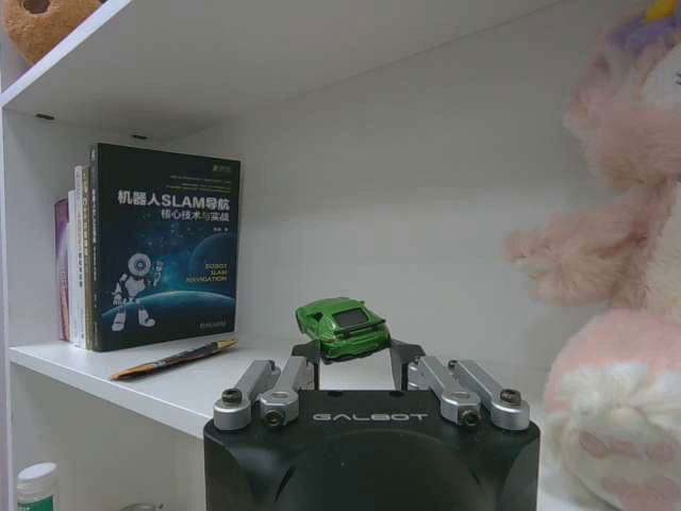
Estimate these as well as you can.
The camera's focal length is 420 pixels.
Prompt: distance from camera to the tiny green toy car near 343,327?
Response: 21.4 centimetres

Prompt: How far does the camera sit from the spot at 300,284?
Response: 55.2 centimetres

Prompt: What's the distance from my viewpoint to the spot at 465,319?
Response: 41.4 centimetres

